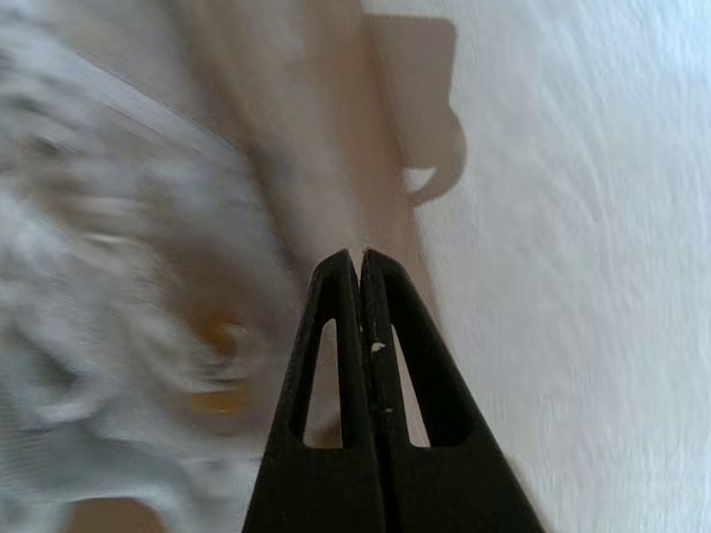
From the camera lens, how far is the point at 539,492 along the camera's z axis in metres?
0.353

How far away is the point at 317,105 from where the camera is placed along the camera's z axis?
202mm

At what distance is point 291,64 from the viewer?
0.195 m

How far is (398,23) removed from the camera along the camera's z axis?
0.701ft

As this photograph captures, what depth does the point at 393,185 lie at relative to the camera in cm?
24.0

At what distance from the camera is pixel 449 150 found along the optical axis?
24.2 centimetres

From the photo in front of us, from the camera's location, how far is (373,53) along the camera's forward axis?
212 millimetres

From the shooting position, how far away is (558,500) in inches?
13.94
